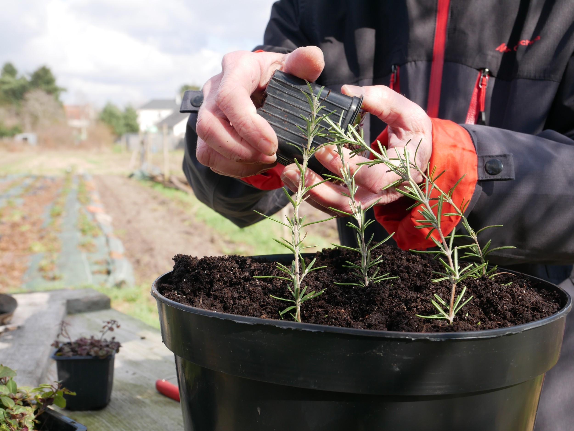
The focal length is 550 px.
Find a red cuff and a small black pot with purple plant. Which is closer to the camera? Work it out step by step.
Red cuff: at (454, 167), depth ~ 50.8 cm
Small black pot with purple plant: at (86, 367), depth ~ 71.7 cm
Compare the depths: 50.8 < 71.7
Answer: red cuff
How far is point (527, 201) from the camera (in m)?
0.568
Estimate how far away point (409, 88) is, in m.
0.740
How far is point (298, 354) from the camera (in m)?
0.373
